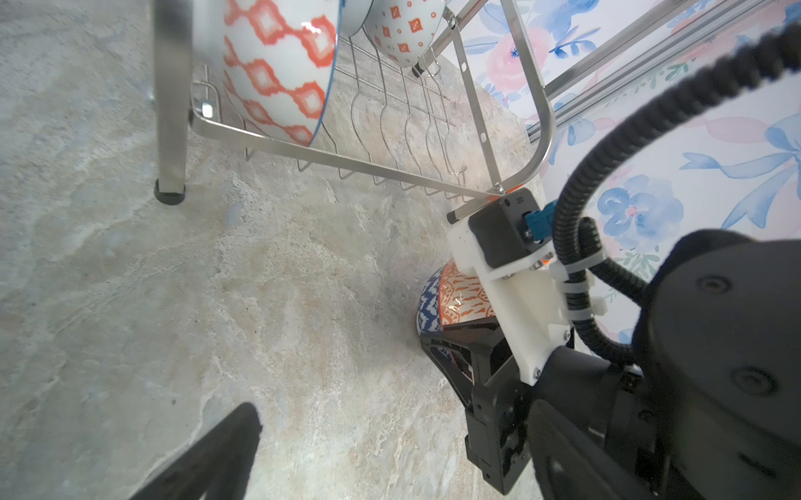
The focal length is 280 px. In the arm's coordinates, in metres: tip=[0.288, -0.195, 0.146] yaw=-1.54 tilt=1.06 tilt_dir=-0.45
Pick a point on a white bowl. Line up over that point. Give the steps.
White bowl: pixel (268, 65)
Where the gripper would land: (269, 400)
Gap right in the image ≈ -0.059 m
Gap up in the image ≈ 0.132 m
Image right, in the arm's axes = (cos(yaw), sin(yaw)) = (cos(-1.54), sin(-1.54)) = (0.031, -1.000)
Image up, in the arm's axes = (-sin(yaw), cos(yaw)) = (1.000, 0.031)
Move = gap right · image right + gap up · image up = -0.059 · (0.031, -1.000) + 0.132 · (1.000, 0.031) = (0.130, 0.063) m
New position = tip + move = (0.288, -0.195) + (0.130, 0.063) = (0.418, -0.132) m
Length of the move = √(0.130² + 0.063²) = 0.144 m
Lined up before the move (within 0.02 m)? 0.144 ≥ 0.02, so no
